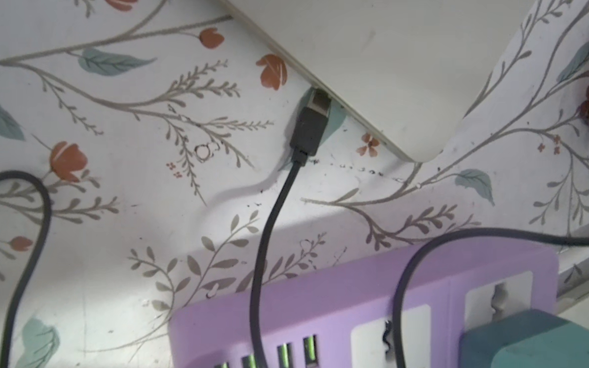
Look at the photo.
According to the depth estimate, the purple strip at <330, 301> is 12.0cm from the camera.
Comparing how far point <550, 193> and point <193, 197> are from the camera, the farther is point <550, 193>.
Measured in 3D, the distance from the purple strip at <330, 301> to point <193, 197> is 6.0cm.
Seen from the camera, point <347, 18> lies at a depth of 11.9cm.
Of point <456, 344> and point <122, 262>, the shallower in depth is point <122, 262>.
